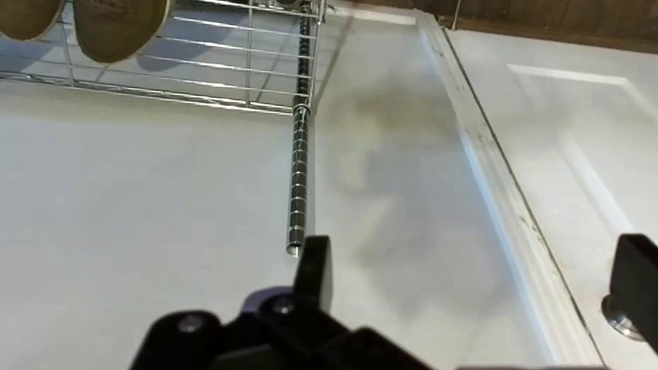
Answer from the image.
The point at (48, 248) further away than the point at (514, 10)?
[A] Yes
[B] No

B

Which of these is closer to the viewer: the point at (333, 89) or the point at (179, 323)?
[A] the point at (179, 323)
[B] the point at (333, 89)

A

Depth reading at the point at (258, 187)?
[A] 40.8 centimeters
[B] 70.7 centimeters
[C] 23.5 centimeters

B

